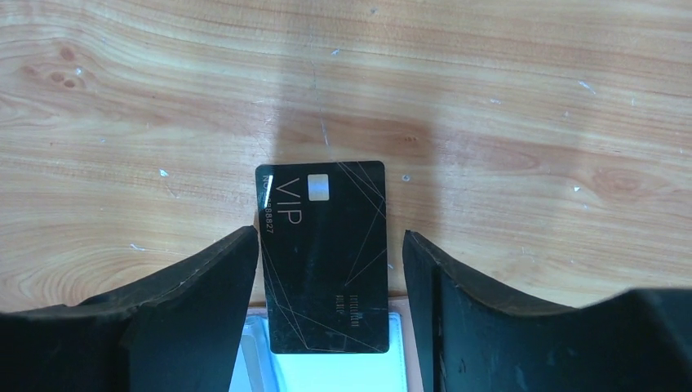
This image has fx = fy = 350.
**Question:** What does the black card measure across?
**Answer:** around 5.3 cm

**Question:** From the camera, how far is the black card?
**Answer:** around 14.6 cm

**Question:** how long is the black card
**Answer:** around 8.4 cm

